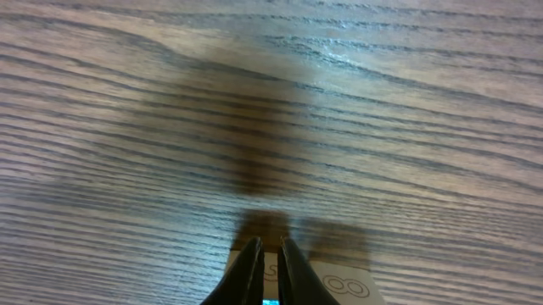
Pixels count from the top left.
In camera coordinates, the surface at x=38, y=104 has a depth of 11 cm.
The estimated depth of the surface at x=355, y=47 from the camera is 11 cm.
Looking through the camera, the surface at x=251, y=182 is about 12 cm away.
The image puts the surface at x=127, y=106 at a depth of 11 cm.
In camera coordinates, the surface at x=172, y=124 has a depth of 11 cm.
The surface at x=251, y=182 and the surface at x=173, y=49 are 6 cm apart.
